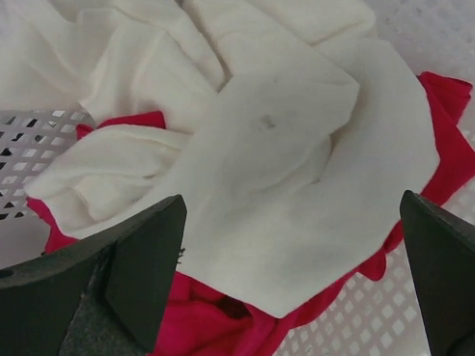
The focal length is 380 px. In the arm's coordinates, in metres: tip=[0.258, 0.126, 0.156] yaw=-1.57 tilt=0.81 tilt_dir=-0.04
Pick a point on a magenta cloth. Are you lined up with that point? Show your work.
Magenta cloth: at (215, 340)
Spot straight below the gripper: (287, 186)
Gap right in the picture: about -0.045 m
Gap up in the picture: about -0.101 m
Picture right, in the arm's axes = (cos(yaw), sin(yaw)) = (cos(-1.57), sin(-1.57)) = (0.001, -1.000)
Picture up, in the arm's axes = (-sin(yaw), cos(yaw)) = (1.000, 0.001)
Move = gap right * picture right + gap up * picture up = -0.045 * (0.001, -1.000) + (-0.101) * (1.000, 0.001) = (-0.101, 0.045) m
Goal = tip + move = (0.258, 0.126) + (-0.101, 0.045) = (0.157, 0.171) m
Distance to move = sqrt((-0.101)^2 + 0.045^2) = 0.111 m
Lined up (within 0.02 m)? 0.111 >= 0.02, so no
